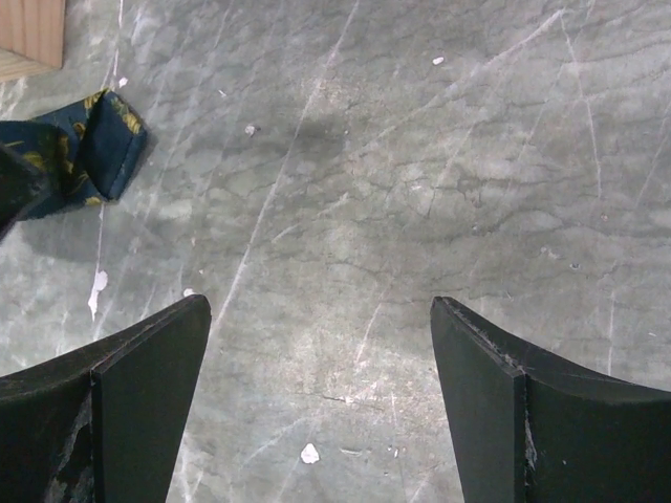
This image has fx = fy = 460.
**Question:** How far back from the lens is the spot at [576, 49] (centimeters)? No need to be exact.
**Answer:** 16 cm

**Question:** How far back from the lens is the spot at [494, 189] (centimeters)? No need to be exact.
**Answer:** 17 cm

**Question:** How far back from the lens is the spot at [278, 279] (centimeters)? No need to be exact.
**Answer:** 22 cm

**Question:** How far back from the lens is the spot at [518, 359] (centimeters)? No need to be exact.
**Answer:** 9 cm

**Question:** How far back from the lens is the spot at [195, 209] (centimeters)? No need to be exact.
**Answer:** 25 cm

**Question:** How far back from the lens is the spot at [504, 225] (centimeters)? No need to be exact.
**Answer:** 17 cm

